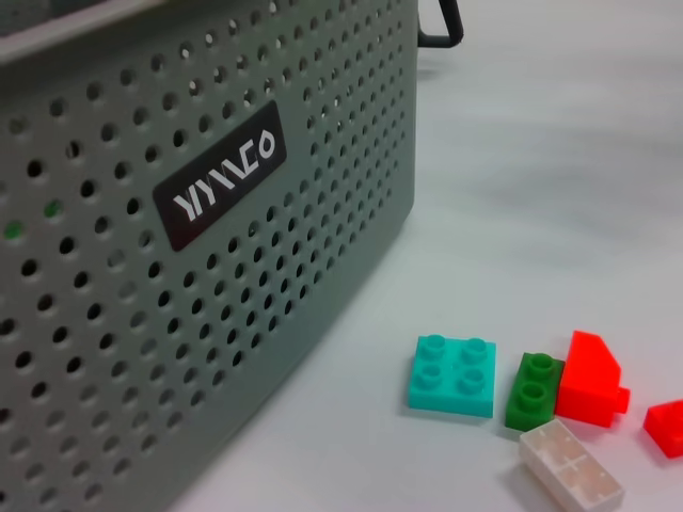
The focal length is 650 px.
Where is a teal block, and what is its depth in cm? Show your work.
Position in the image: (454, 373)
Endpoints: (411, 372), (494, 380)
Apparent size = sqrt((494 - 411)^2 + (380 - 372)^2) = 83 px
True size ≈ 3.1 cm
Depth = focal length * true size / apparent size = 650 * 3.1 / 83 = 24.3 cm
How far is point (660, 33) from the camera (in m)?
0.564
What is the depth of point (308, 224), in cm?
24.3
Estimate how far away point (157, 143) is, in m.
0.170
